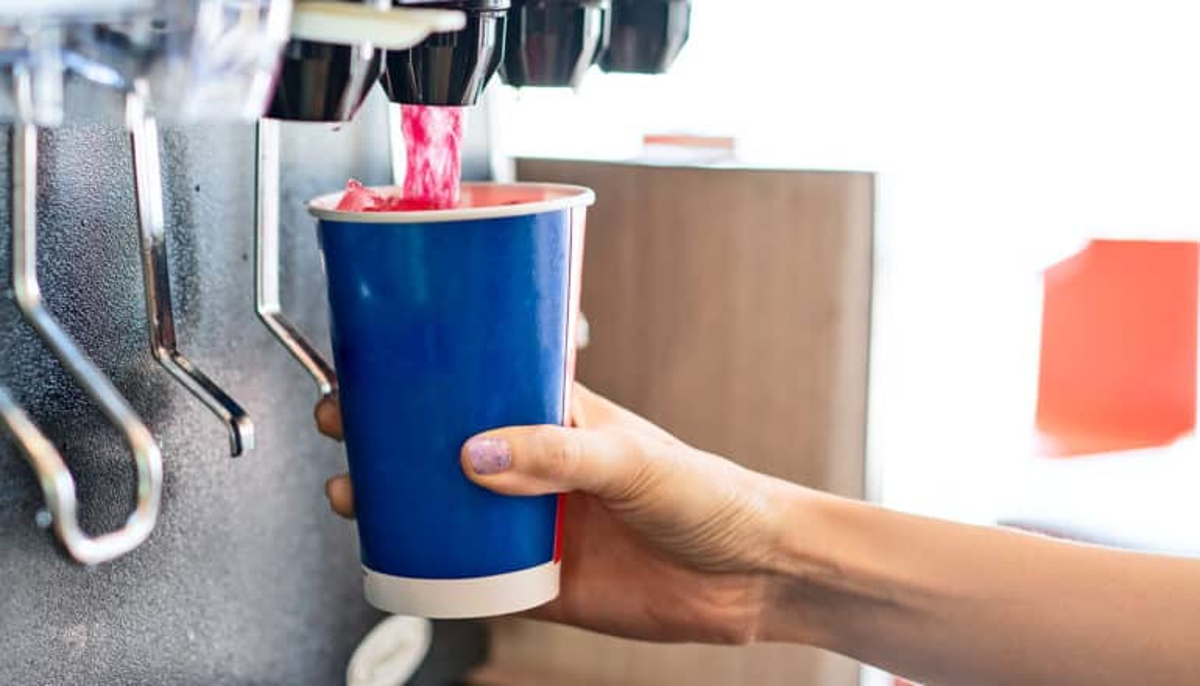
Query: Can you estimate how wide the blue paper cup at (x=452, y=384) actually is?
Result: 7.4 cm
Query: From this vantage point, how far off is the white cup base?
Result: 68.9 cm
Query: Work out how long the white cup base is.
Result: 6.4 cm
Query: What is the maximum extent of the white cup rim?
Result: 9.1 cm
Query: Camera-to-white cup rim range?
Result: 64.5 cm
